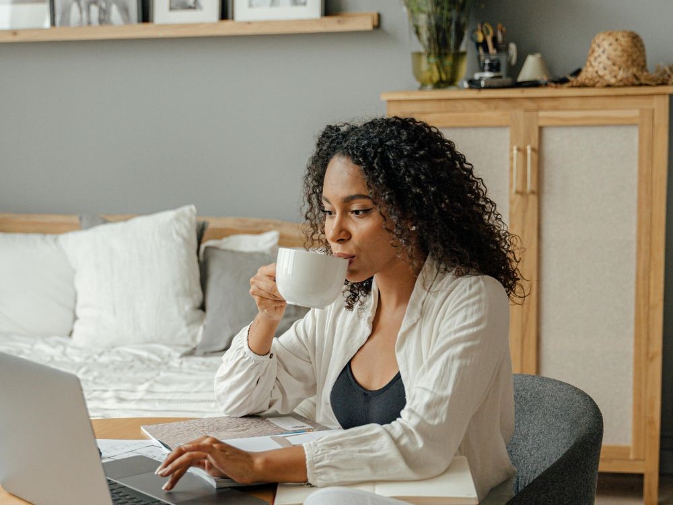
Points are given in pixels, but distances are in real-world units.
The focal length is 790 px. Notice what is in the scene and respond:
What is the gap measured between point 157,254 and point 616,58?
5.63ft

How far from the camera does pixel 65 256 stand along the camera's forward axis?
9.87ft

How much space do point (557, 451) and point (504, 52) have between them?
1.93 m

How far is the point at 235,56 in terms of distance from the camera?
3244 mm

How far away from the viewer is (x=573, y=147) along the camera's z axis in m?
2.67

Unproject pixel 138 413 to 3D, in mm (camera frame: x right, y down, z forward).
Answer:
(-531, 434, 2123)

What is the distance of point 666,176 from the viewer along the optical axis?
261 centimetres

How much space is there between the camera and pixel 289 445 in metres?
1.11

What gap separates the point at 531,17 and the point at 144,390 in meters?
1.98

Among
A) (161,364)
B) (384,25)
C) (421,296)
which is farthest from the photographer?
(384,25)

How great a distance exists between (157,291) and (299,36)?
3.89 ft

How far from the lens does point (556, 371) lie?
108 inches

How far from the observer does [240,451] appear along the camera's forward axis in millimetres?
1046

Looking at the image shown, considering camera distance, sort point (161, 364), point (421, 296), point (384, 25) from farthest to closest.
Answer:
1. point (384, 25)
2. point (161, 364)
3. point (421, 296)

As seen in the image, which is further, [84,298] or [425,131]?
[84,298]

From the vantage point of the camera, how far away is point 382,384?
1354 millimetres

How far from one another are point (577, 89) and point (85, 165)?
2.03 meters

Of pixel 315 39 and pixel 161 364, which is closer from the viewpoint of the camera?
pixel 161 364

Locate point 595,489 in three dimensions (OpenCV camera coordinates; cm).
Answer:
(39, 36, 119)

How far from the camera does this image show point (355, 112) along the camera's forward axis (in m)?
3.17

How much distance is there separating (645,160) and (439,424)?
5.97 ft

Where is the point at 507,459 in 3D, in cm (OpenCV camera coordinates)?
(28, 34, 128)

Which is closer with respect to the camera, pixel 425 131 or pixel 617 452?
pixel 425 131
